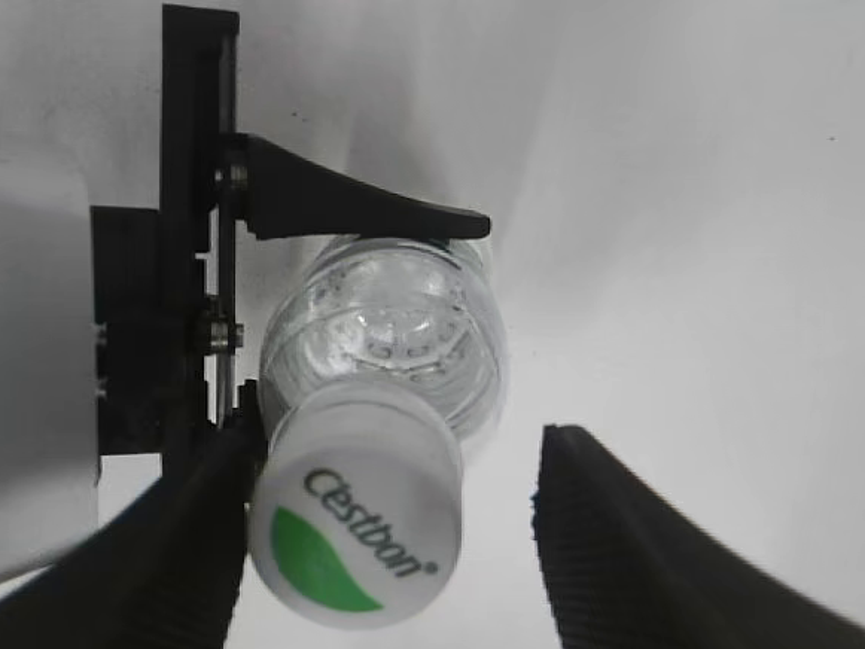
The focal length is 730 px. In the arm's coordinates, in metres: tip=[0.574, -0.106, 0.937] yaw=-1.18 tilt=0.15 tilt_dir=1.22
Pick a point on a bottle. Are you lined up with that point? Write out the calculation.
Bottle: pixel (362, 535)
Where the gripper would land: (394, 483)
Gap right in the picture ≈ -0.002 m
Gap up in the picture ≈ 0.002 m
Picture right, in the arm's axes = (cos(yaw), sin(yaw)) = (cos(-1.18), sin(-1.18)) = (0.381, -0.925)
Picture up, in the arm's axes = (-sin(yaw), cos(yaw)) = (0.925, 0.381)
Move = gap right · picture right + gap up · picture up = -0.002 · (0.381, -0.925) + 0.002 · (0.925, 0.381) = (0.001, 0.003) m
Goal = tip + move = (0.574, -0.106) + (0.001, 0.003) = (0.575, -0.103) m
Length of the move = √(0.001² + 0.003²) = 0.003 m
Lined up (within 0.02 m)? 0.003 < 0.02, so yes
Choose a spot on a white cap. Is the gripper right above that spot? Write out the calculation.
White cap: pixel (356, 502)
Where the gripper would land: (394, 483)
Gap right in the picture ≈ -0.004 m
Gap up in the picture ≈ 0.007 m (measured in the arm's xy plane; from this camera angle, the point appears below the landing spot)
Picture right, in the arm's axes = (cos(yaw), sin(yaw)) = (cos(-1.18), sin(-1.18)) = (0.381, -0.925)
Picture up, in the arm's axes = (-sin(yaw), cos(yaw)) = (0.925, 0.381)
Move = gap right · picture right + gap up · picture up = -0.004 · (0.381, -0.925) + 0.007 · (0.925, 0.381) = (0.005, 0.006) m
Goal = tip + move = (0.574, -0.106) + (0.005, 0.006) = (0.579, -0.100) m
Length of the move = √(0.005² + 0.006²) = 0.008 m
Lined up (within 0.02 m)? 0.008 < 0.02, so yes
